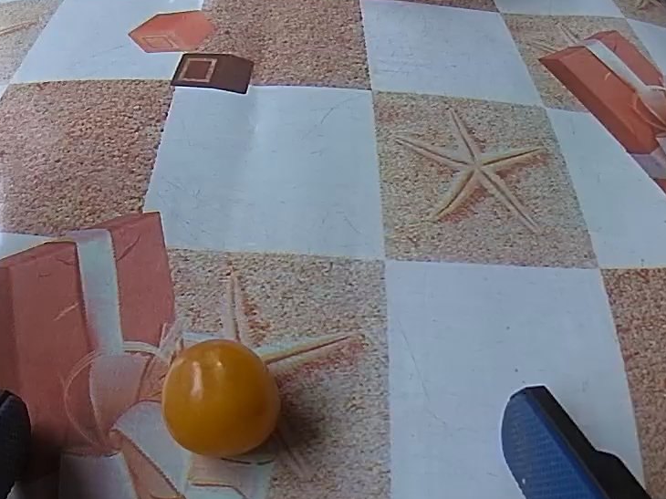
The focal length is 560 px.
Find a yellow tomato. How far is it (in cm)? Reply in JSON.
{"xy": [221, 396], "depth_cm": 9.8}
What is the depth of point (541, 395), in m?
0.100
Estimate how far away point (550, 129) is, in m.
0.167
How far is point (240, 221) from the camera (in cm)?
14.6
